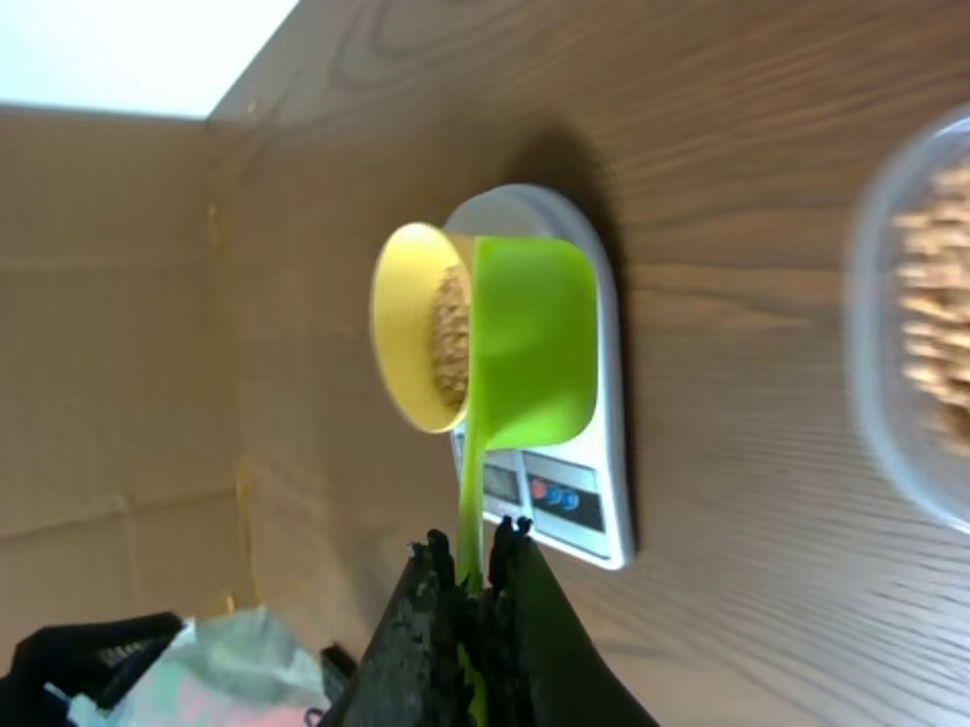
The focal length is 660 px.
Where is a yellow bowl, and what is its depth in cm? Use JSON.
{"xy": [407, 289], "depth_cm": 42.1}
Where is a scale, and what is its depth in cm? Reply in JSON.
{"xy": [558, 485], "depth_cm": 38.9}
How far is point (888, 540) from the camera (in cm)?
25.6
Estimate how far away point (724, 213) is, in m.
0.30
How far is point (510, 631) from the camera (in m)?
0.07
